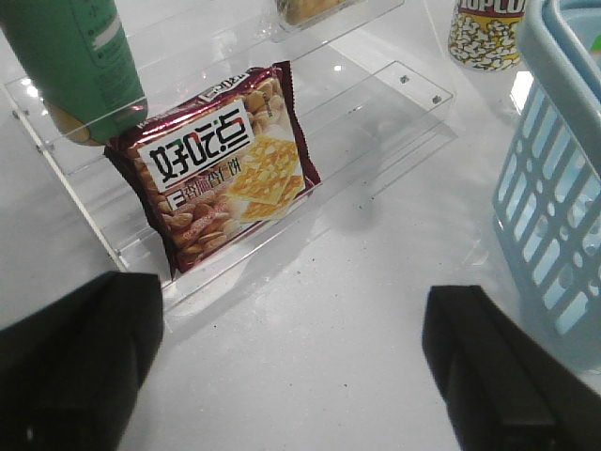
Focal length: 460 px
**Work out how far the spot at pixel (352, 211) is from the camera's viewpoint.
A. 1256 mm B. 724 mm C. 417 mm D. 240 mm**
C

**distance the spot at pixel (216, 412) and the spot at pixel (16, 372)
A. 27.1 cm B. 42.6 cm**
A

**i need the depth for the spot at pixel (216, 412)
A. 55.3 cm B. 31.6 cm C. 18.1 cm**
B

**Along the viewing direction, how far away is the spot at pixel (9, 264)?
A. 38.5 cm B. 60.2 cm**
A

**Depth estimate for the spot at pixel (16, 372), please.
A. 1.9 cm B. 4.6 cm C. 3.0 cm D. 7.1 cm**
D

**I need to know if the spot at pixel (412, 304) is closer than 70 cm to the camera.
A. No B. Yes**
B

